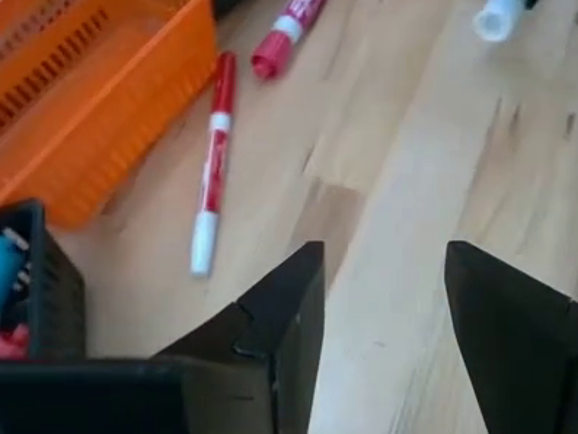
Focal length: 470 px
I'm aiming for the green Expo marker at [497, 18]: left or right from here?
right
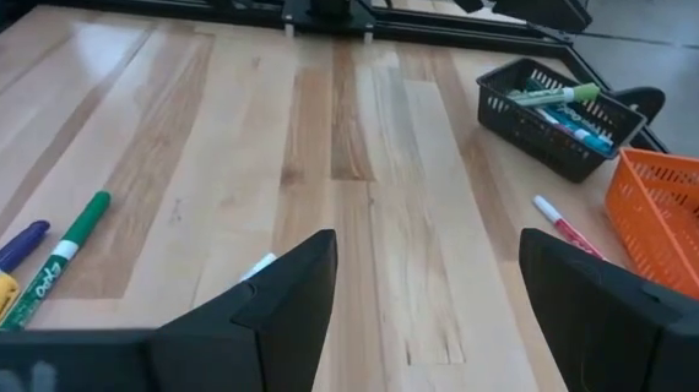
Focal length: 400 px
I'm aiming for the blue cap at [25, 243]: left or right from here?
left
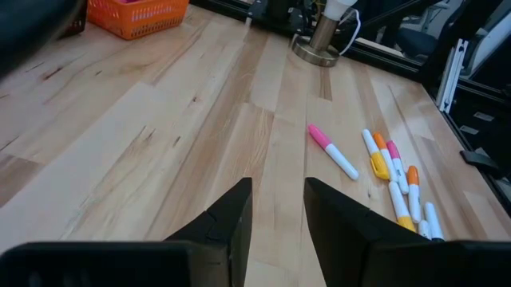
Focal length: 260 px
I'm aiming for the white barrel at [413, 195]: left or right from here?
right
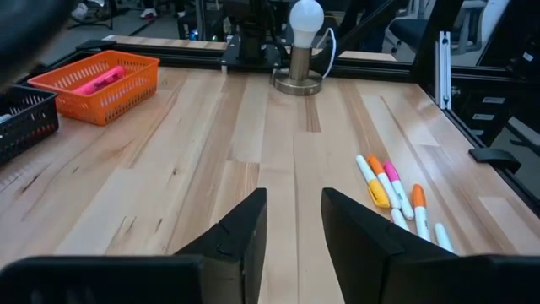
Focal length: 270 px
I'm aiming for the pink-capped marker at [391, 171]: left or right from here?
right
